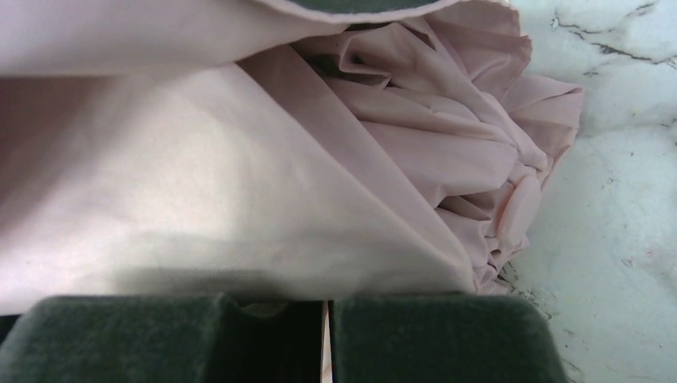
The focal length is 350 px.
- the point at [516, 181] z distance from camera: 10 cm
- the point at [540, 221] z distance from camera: 11 cm
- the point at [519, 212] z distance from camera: 10 cm
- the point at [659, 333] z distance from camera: 9 cm
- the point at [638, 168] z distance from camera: 9 cm
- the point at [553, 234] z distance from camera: 10 cm
